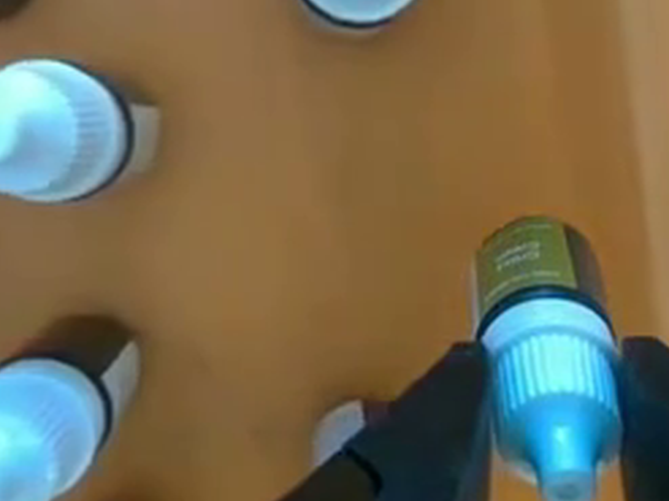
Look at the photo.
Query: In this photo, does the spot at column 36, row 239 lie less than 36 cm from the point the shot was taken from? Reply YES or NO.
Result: YES
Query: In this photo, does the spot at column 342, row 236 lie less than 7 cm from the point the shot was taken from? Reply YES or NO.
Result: NO
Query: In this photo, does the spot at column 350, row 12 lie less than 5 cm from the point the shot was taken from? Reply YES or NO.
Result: NO
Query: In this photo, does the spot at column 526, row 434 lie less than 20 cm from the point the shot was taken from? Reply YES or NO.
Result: YES
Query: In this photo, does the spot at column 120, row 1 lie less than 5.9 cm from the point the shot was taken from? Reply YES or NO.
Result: NO
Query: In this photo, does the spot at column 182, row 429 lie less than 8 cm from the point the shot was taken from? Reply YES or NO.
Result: NO
